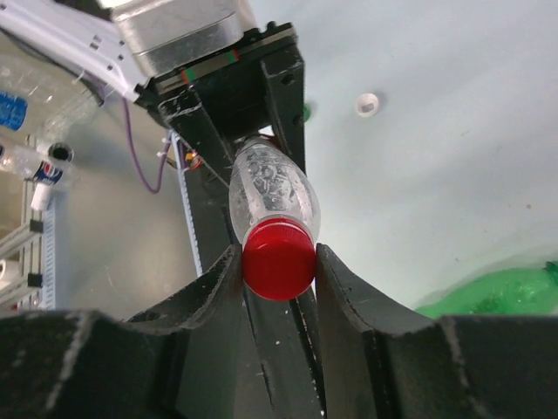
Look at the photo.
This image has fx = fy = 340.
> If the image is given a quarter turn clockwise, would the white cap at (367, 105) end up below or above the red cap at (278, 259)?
below
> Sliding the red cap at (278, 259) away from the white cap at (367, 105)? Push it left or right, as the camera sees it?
left
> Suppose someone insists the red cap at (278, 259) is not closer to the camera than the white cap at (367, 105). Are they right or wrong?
wrong
